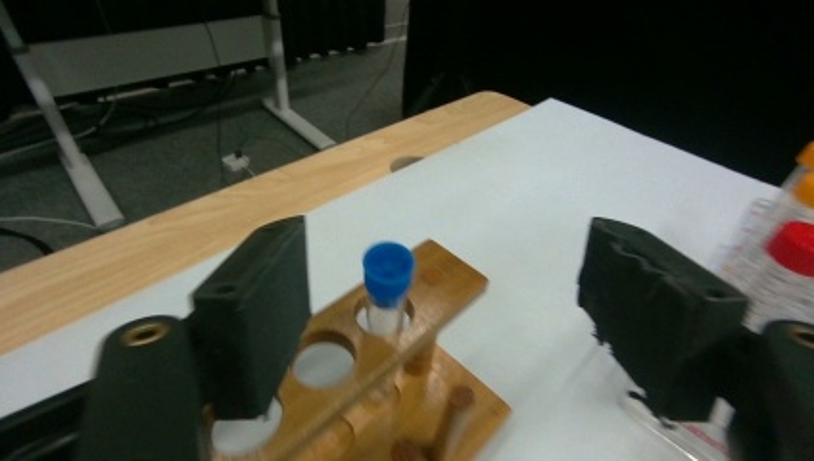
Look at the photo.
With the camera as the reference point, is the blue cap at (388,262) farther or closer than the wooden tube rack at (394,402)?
closer

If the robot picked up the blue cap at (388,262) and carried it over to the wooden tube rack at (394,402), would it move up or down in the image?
down

